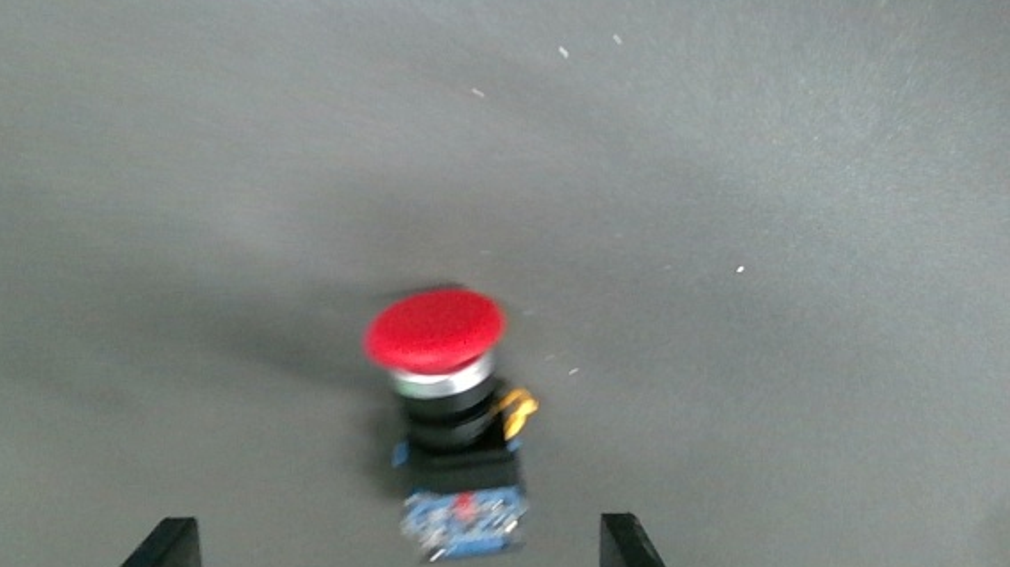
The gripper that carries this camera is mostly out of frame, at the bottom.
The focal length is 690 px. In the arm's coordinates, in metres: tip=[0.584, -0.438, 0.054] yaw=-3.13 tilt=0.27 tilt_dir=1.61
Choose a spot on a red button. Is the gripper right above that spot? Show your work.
Red button: at (445, 409)
Where the gripper would land: (409, 468)
Gap right in the image ≈ 0.010 m
Gap up in the image ≈ 0.020 m
Image right, in the arm's axes = (cos(yaw), sin(yaw)) = (cos(-3.13), sin(-3.13)) = (-1.000, -0.012)
Image up, in the arm's axes = (-sin(yaw), cos(yaw)) = (0.012, -1.000)
Move = gap right · image right + gap up · image up = 0.010 · (-1.000, -0.012) + 0.020 · (0.012, -1.000) = (-0.010, -0.020) m
New position = tip + move = (0.584, -0.438) + (-0.010, -0.020) = (0.574, -0.458) m
Length of the move = √((-0.010)² + (-0.020)²) = 0.022 m
Lined up (within 0.02 m)? 0.022 ≥ 0.02, so no
